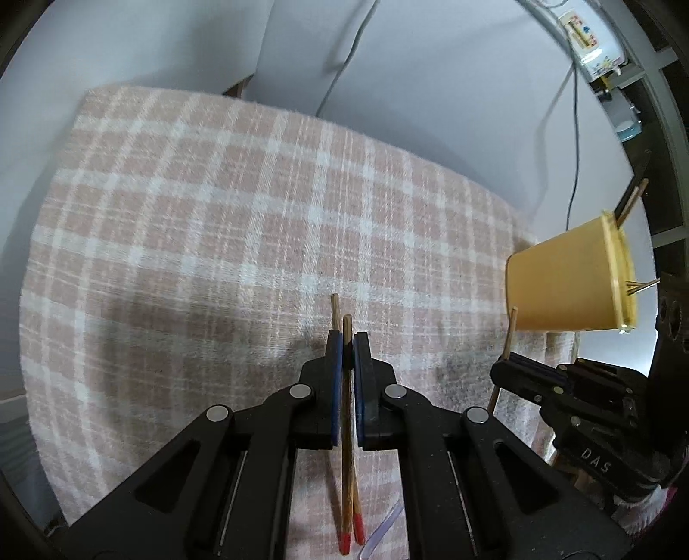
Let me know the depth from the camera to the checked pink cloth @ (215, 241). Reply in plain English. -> The checked pink cloth @ (215, 241) lies at roughly 14.8 cm from the camera.
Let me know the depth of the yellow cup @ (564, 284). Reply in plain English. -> The yellow cup @ (564, 284) lies at roughly 18.3 cm from the camera.
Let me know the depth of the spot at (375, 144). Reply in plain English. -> The spot at (375, 144) lies at roughly 21.3 cm from the camera.
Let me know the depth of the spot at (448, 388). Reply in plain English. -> The spot at (448, 388) lies at roughly 19.4 cm from the camera.
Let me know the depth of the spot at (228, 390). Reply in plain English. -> The spot at (228, 390) lies at roughly 13.4 cm from the camera.
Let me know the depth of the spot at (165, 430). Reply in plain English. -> The spot at (165, 430) lies at roughly 11.1 cm from the camera.
